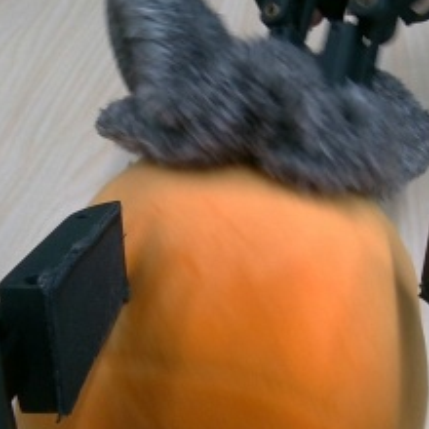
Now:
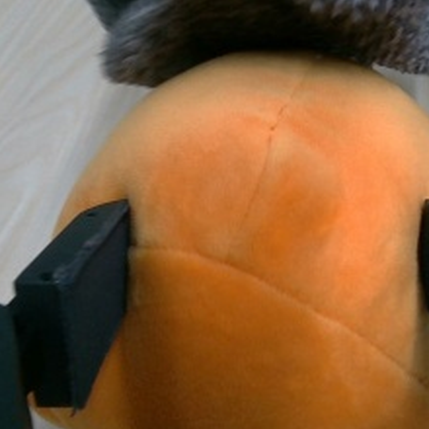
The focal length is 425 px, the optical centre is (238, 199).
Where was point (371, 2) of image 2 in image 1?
moved
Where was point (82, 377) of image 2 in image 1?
on the gripper
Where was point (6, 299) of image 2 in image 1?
hidden
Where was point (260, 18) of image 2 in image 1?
moved
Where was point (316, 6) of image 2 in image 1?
moved
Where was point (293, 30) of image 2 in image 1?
moved
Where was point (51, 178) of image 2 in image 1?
hidden
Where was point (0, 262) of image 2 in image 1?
hidden
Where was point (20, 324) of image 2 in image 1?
on the gripper
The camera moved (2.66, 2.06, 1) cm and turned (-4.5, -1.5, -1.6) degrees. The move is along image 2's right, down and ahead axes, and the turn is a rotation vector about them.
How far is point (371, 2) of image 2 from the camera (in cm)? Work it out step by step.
Same point in image 1: it moved, so can't triangulate
Estimated depth ≈ 10.4 cm
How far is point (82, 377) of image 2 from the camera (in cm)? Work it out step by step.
Same point in image 1: it moves with the camera, so can't triangulate
Estimated depth ≈ 6.7 cm
